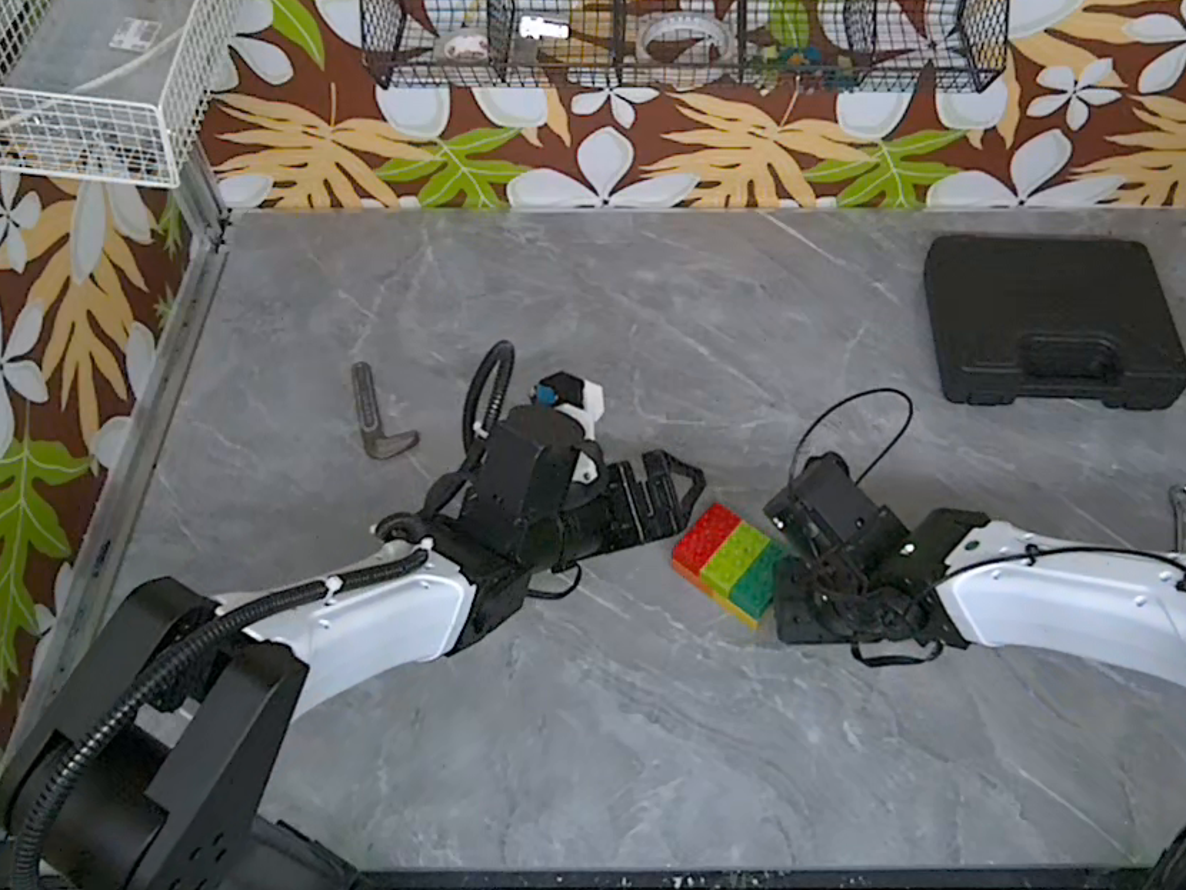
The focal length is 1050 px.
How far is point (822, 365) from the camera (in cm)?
110.2
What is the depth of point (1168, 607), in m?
0.51
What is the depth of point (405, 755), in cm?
85.3
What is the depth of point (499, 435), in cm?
70.1
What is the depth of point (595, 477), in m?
0.76
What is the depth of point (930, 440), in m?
1.04
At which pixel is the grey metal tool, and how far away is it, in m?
(379, 445), 1.026 m
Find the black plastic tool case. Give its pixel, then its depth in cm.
(1106, 329), 104.8 cm
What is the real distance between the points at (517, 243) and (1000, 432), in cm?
56.8
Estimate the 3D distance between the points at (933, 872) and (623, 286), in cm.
64.1
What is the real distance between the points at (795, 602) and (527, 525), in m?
0.24
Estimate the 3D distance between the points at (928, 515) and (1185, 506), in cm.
43.0
